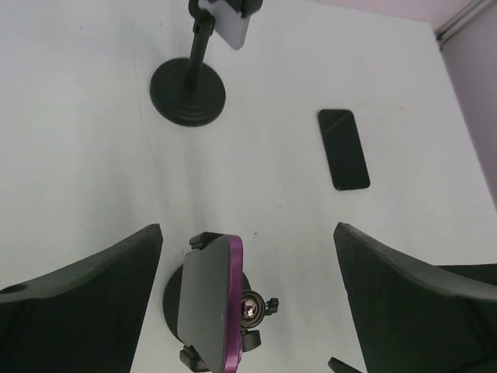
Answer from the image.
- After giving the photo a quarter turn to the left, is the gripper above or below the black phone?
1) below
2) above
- 1) below
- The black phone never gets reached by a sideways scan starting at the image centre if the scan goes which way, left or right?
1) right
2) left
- 2) left
